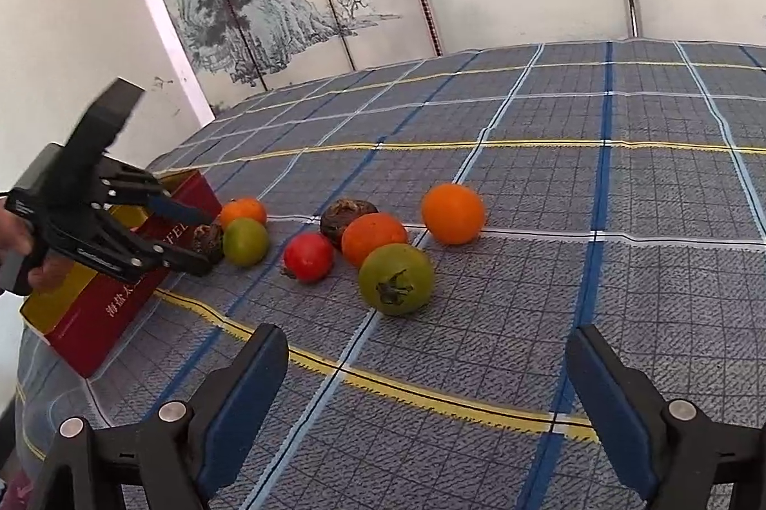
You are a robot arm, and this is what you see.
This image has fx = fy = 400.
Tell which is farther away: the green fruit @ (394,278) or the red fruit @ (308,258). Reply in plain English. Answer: Looks like the red fruit.
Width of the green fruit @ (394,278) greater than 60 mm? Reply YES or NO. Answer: NO
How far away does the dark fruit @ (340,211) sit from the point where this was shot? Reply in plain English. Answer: Close to 251 mm.
